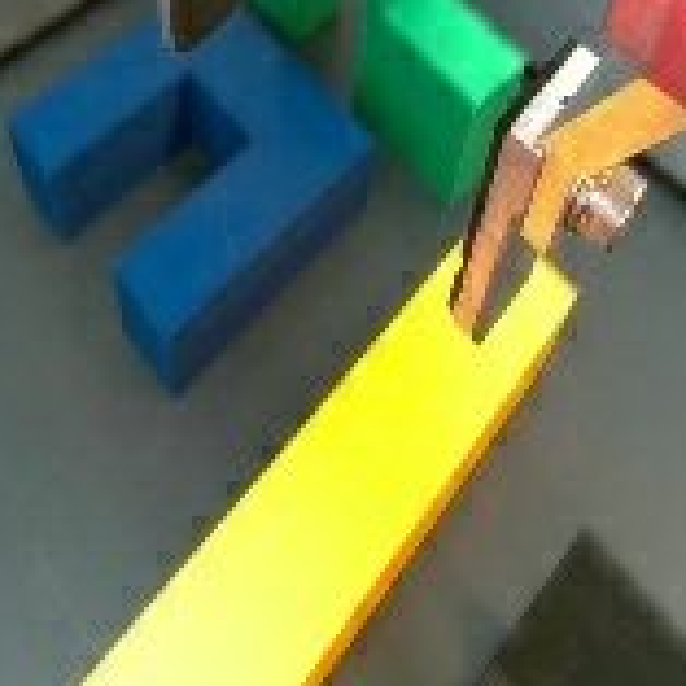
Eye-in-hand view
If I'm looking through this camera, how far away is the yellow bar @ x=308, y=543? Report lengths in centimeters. 18.5
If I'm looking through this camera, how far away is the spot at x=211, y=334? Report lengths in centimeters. 23.6
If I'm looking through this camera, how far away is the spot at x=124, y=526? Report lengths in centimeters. 21.9
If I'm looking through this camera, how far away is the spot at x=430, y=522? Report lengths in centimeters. 21.4
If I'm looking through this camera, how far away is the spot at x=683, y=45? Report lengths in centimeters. 9.0
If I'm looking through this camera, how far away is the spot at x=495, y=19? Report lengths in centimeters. 32.6
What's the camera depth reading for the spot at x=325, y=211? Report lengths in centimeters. 25.5
